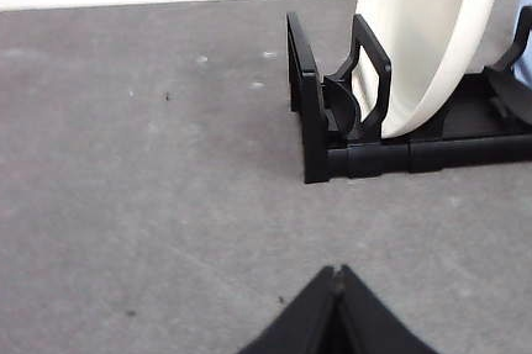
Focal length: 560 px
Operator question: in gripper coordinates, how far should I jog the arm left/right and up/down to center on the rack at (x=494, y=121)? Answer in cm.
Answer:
You'd move 12.1 cm to the right and 4.4 cm down.
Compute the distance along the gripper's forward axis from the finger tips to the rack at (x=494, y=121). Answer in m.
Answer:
Approx. 0.310 m.
